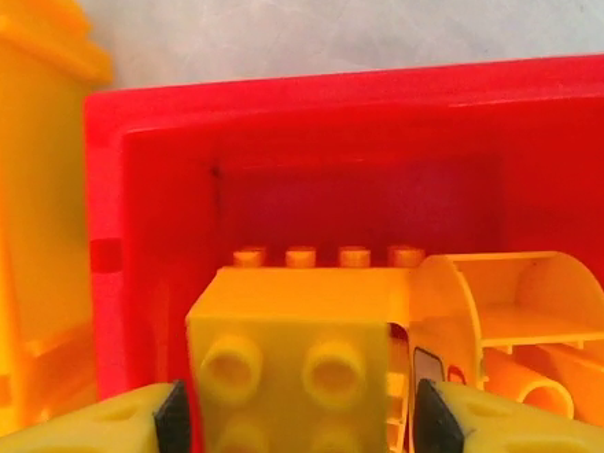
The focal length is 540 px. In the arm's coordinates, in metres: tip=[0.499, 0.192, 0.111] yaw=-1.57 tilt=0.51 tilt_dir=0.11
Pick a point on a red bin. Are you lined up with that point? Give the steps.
Red bin: at (382, 98)
Going straight down, the gripper lands at: (315, 323)
Gap right in the image ≈ 0.016 m
Gap up in the image ≈ 0.058 m
Image right, in the arm's axes = (cos(yaw), sin(yaw)) = (cos(-1.57), sin(-1.57)) = (0.001, -1.000)
Image up, in the arm's axes = (-sin(yaw), cos(yaw)) = (1.000, 0.001)
Move = gap right · image right + gap up · image up = 0.016 · (0.001, -1.000) + 0.058 · (1.000, 0.001) = (0.058, -0.016) m
Goal = tip + move = (0.499, 0.192) + (0.058, -0.016) = (0.557, 0.176) m
Length of the move = √(0.058² + (-0.016)²) = 0.060 m
Lined up (within 0.02 m)? 0.060 ≥ 0.02, so no
